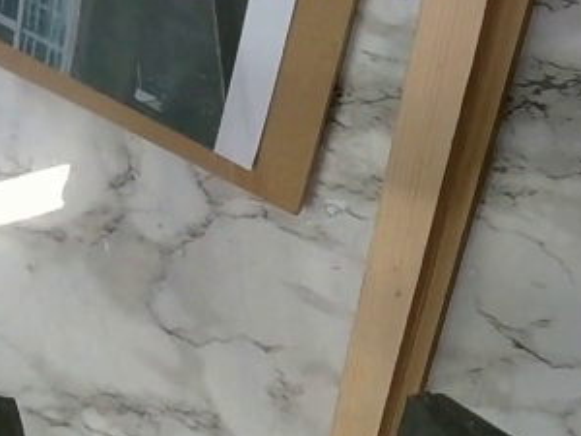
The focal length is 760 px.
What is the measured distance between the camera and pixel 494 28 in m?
0.18

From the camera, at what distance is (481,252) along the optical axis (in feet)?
0.68

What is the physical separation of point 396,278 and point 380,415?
0.04 m

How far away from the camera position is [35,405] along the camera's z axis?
0.35m

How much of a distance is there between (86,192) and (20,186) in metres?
0.04

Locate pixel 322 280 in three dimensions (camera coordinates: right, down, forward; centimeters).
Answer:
(1.0, 2.0, 23.8)

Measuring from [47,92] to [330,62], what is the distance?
4.66 inches

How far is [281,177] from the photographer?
0.753 feet

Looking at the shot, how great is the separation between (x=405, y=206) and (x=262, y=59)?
6.2 centimetres

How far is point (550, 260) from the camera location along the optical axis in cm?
19.8

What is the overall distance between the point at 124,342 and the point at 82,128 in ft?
0.28

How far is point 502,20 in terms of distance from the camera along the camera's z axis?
18.1 centimetres

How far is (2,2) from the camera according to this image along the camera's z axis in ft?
0.87

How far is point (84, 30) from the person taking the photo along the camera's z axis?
0.25 metres

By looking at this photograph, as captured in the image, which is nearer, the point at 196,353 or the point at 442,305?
the point at 442,305

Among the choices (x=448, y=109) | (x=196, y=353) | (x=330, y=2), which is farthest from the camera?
(x=196, y=353)

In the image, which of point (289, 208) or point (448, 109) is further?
point (289, 208)

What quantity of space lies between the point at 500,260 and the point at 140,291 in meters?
0.14

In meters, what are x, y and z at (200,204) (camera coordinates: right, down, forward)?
(-0.030, -0.004, 0.254)

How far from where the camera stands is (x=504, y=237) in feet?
0.67

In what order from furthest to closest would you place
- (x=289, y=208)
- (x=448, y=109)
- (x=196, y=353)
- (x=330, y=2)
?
(x=196, y=353), (x=289, y=208), (x=330, y=2), (x=448, y=109)

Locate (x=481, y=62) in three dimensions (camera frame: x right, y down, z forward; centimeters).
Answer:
(4.3, -3.4, 18.0)

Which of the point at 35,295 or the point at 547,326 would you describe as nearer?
the point at 547,326
